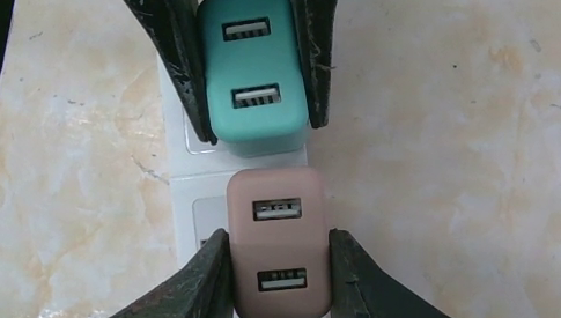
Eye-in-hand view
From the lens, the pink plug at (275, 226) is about 12.7cm away.
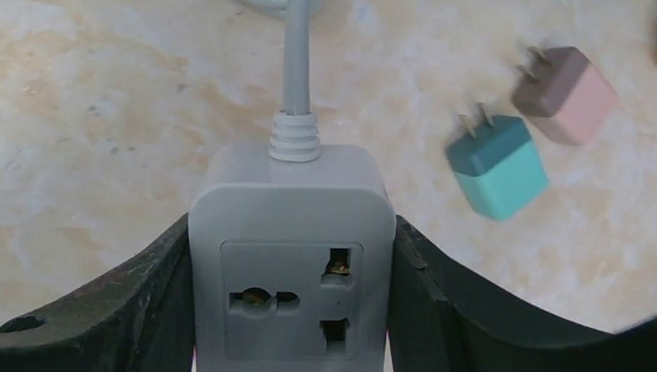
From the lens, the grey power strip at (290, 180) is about 11.7cm away.
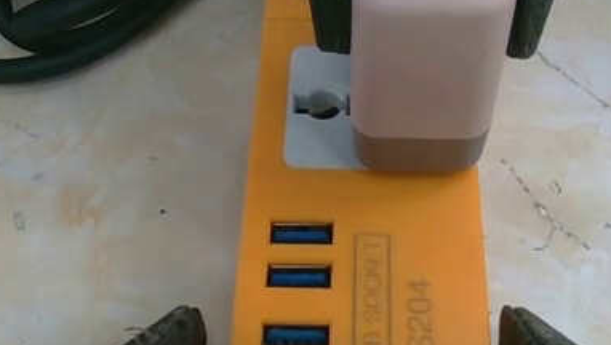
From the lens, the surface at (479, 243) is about 13.1cm away.
